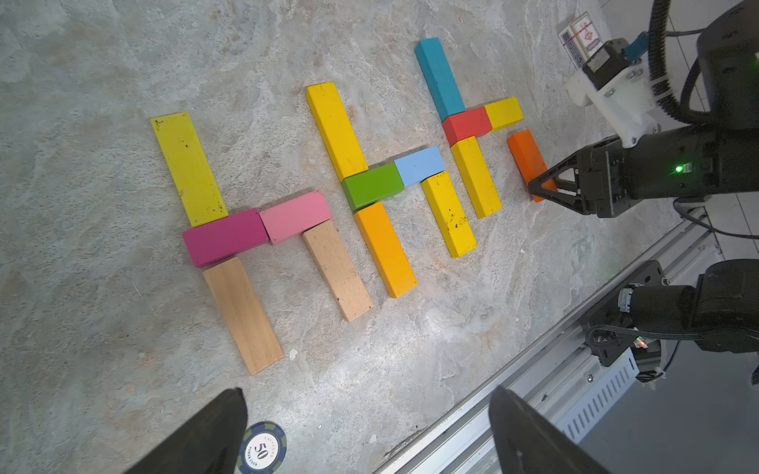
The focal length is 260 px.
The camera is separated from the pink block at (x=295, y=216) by 24.7 cm.
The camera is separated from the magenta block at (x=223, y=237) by 22.3 cm.
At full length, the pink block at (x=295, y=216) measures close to 6.1 cm.
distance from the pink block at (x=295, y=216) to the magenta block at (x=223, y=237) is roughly 6.1 cm
